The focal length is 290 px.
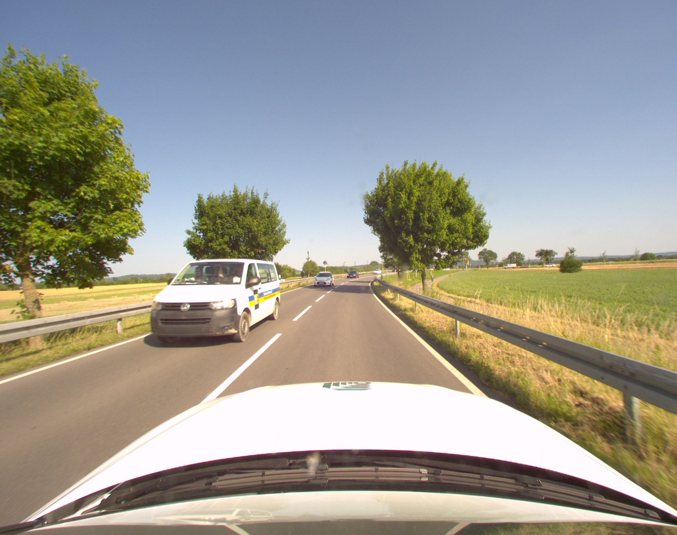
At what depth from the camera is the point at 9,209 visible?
7.10m

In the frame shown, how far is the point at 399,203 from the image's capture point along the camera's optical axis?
18195 millimetres

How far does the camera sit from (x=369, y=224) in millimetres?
23537

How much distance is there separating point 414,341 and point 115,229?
851cm

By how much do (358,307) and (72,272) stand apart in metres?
9.68

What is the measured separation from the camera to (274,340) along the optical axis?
656 centimetres

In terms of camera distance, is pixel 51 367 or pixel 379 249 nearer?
pixel 51 367

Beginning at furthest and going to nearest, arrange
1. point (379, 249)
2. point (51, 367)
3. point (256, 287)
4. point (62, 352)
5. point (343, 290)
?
point (379, 249) > point (343, 290) > point (256, 287) > point (62, 352) > point (51, 367)

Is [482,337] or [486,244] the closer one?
[482,337]

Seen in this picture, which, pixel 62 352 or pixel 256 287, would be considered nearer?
pixel 62 352

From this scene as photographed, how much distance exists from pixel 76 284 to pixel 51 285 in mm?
819

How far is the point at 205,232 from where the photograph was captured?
846 inches

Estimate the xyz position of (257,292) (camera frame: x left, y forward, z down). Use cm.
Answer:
(209, 770, 65)

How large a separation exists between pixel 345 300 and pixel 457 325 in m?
9.43

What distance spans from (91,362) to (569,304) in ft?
70.4

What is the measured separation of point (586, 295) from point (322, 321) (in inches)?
902

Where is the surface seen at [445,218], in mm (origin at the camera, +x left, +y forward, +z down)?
(-6548, 17826, -2937)

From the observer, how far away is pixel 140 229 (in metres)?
8.11

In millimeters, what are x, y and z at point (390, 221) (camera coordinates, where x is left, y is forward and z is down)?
(-3486, 19334, -2962)

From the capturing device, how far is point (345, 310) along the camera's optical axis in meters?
11.7

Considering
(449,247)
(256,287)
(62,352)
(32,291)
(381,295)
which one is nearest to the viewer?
(62,352)

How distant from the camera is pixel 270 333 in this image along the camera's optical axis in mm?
7387

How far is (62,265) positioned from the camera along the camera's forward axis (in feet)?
30.0
